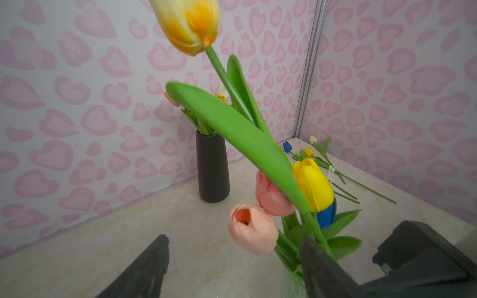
Which is horizontally closer to the image's right edge, the black vase seen at x=212, y=166 or the green leaf seen at x=343, y=217?
the green leaf
If this photo were flipped horizontally, which side of the yellow tulip seen at x=313, y=183 would the black vase seen at x=212, y=166 appear on, left or right?
right
Was the camera aimed too far right to have the green leaf seen at x=343, y=217 centred?
no
